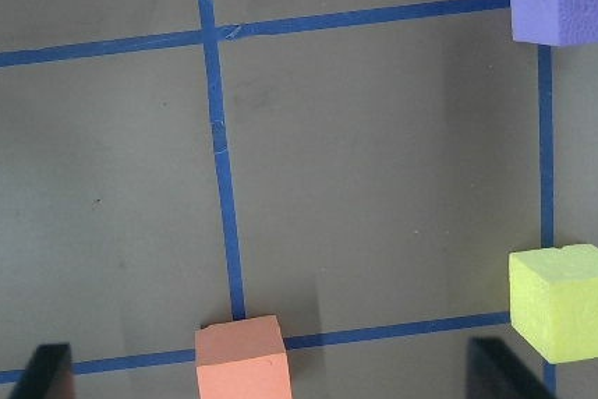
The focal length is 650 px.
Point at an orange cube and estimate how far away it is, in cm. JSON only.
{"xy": [240, 355], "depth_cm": 44.0}
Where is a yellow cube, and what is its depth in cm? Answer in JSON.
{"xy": [572, 295], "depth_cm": 43.3}
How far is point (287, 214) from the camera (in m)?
0.479
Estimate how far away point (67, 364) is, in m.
0.141
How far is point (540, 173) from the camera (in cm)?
47.9
